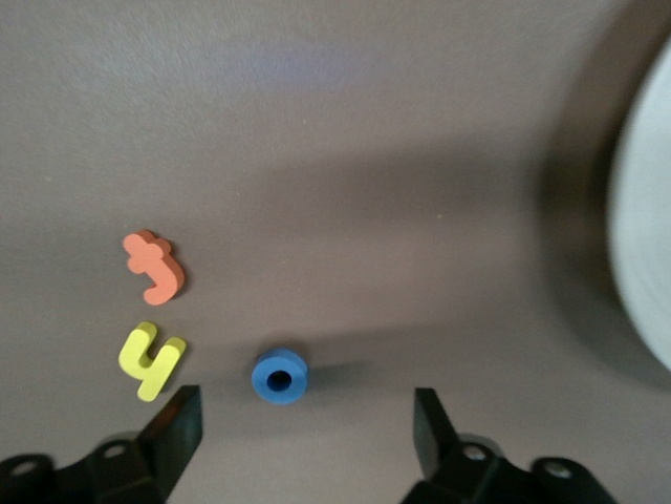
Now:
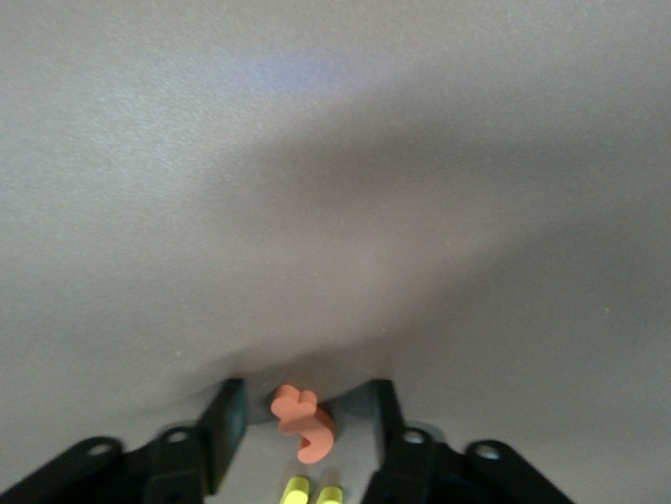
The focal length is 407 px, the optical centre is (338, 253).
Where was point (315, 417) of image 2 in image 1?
[162, 261]
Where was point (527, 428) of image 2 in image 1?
[358, 316]
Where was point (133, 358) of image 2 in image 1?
[5, 176]
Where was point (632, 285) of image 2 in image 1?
[466, 196]
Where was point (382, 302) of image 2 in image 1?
[239, 167]
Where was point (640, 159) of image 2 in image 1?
[485, 76]
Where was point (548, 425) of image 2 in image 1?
[377, 317]
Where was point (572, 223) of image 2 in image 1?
[419, 125]
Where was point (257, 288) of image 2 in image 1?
[128, 129]
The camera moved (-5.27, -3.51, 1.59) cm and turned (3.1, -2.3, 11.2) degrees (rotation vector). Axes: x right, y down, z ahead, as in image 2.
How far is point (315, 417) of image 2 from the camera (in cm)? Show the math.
In image 1: (162, 261)
Lens distortion: small
With the camera's turn undone = (162, 261) rotated by (-3.1, 2.3, -11.2) degrees = (187, 315)
Disparity in x = 187 - 315 = -128 px
Pixels from centre = 187 - 338 = -151 px
Depth = (focal length * move right - pixels from centre * move ahead) / disparity = (407 * (-5.27) - (-151) * 1.59) / (-128) = (-2144.89 - (-240.09)) / (-128) = -1904.8 / (-128) = 14.9 cm
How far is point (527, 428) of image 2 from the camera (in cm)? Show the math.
In image 1: (358, 316)
Lens distortion: small
With the camera's turn undone = (358, 316) rotated by (-3.1, 2.3, -11.2) degrees = (389, 332)
Disparity in x = 389 - 527 = -138 px
Pixels from centre = 389 - 338 = 51 px
Depth = (focal length * move right - pixels from centre * move ahead) / disparity = (407 * (-5.27) - 51 * 1.59) / (-138) = (-2144.89 - 81.09) / (-138) = -2225.98 / (-138) = 16.1 cm
